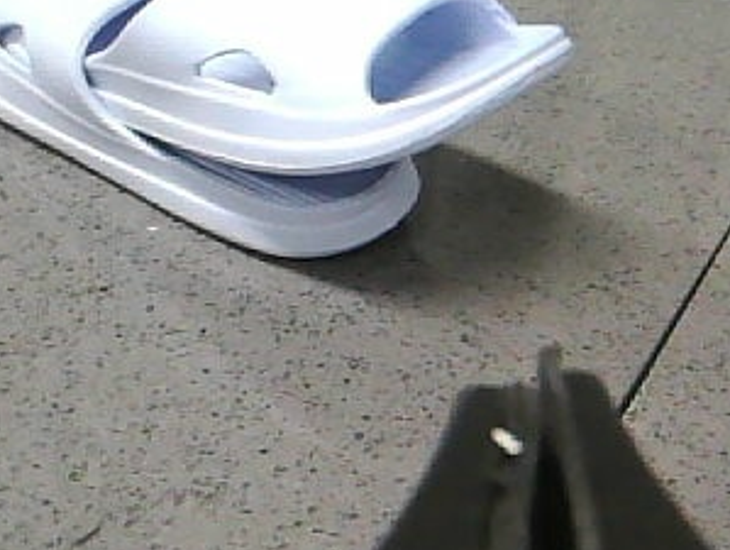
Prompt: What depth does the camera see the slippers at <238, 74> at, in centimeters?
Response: 39.4cm

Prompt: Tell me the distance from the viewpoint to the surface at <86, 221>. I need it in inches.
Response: 17.2in

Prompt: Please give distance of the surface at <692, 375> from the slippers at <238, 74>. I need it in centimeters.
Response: 18.0cm

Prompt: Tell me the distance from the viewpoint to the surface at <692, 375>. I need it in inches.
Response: 15.7in

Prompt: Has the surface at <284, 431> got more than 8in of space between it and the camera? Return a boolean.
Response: true

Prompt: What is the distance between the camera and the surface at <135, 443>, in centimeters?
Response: 35.8cm

